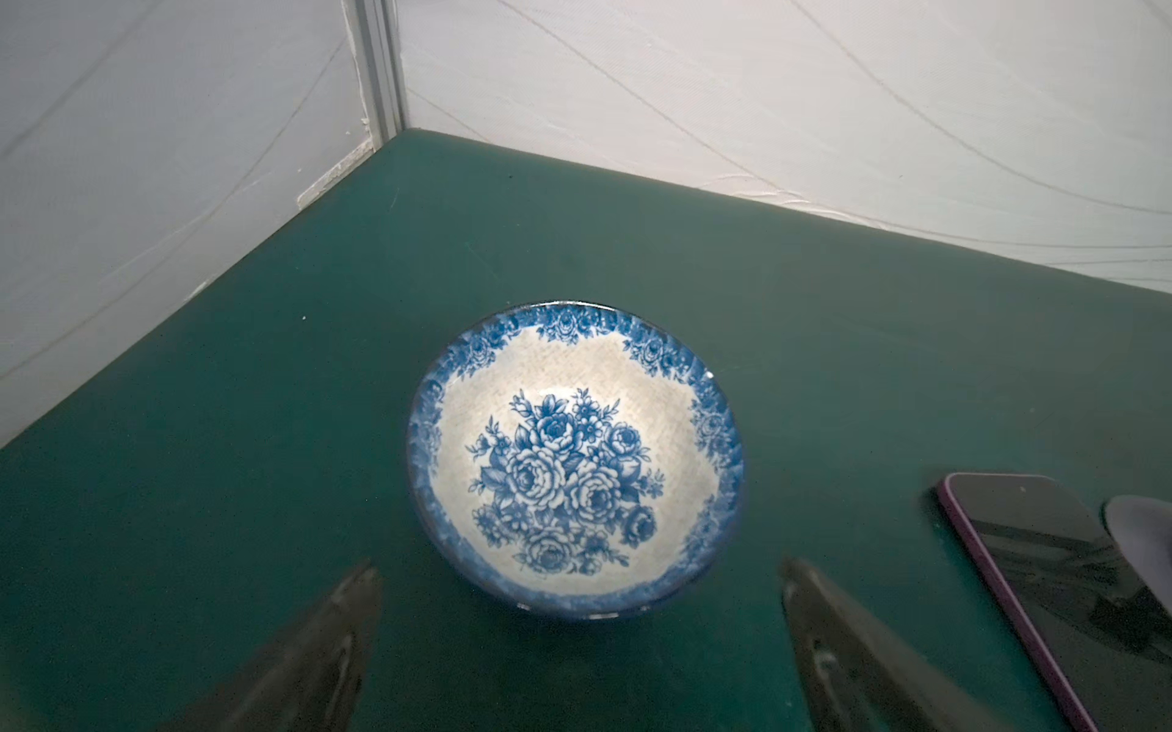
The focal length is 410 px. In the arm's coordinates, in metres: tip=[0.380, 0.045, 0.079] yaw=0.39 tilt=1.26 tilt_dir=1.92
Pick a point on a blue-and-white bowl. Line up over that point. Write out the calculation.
Blue-and-white bowl: at (575, 461)
Where the gripper would land: (572, 606)
Offset right in the image ~ 0.006 m
Offset up in the image ~ 0.068 m
Image right, in the arm's axes = (cos(yaw), sin(yaw)) = (cos(0.39), sin(0.39)) = (0.925, 0.380)
Image up, in the arm's axes = (-sin(yaw), cos(yaw)) = (-0.380, 0.925)
Move = offset right * image right + offset up * image up = 0.006 * (0.925, 0.380) + 0.068 * (-0.380, 0.925) = (-0.020, 0.065) m
Target = tip + move = (0.380, 0.045) + (-0.020, 0.065) = (0.360, 0.110) m
Length of the move = sqrt((-0.020)**2 + 0.065**2) = 0.068 m
Lined up to begin with (within 0.02 m)? 0.068 >= 0.02, so no
